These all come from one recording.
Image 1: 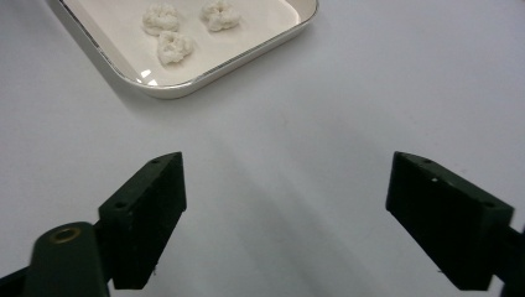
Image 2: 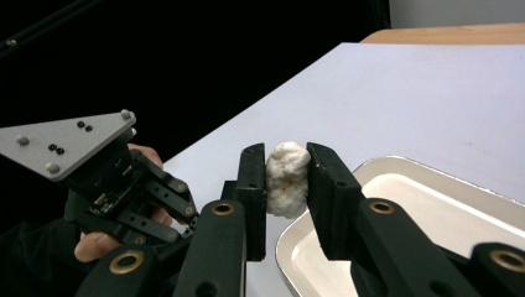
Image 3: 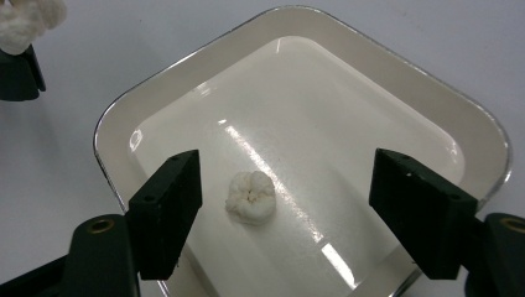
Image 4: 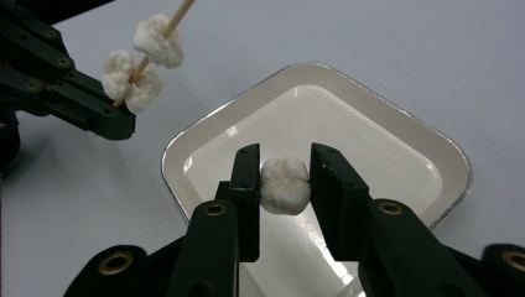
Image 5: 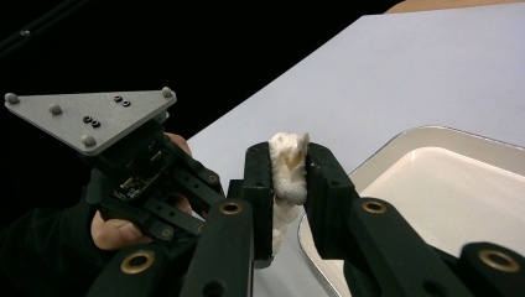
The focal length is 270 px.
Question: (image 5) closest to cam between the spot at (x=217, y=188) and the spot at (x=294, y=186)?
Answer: spot at (x=294, y=186)

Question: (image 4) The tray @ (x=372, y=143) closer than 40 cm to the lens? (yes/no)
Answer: yes

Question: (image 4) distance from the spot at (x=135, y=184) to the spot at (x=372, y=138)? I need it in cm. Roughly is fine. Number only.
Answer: 17

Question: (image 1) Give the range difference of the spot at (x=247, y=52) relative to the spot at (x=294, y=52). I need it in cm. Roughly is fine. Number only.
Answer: -3

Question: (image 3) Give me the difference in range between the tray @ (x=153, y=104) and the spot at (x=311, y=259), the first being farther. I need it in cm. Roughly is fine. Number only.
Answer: 5

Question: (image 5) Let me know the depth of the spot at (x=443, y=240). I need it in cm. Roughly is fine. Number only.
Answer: 17

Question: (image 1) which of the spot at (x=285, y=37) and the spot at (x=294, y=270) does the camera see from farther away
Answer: spot at (x=285, y=37)

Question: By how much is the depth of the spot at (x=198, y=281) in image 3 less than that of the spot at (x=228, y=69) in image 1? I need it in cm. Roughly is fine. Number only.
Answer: 5

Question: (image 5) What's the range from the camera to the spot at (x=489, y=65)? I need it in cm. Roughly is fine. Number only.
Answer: 27

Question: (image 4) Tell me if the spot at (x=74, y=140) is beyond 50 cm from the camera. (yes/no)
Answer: no

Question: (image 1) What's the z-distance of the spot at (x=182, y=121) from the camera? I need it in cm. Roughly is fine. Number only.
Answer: 15

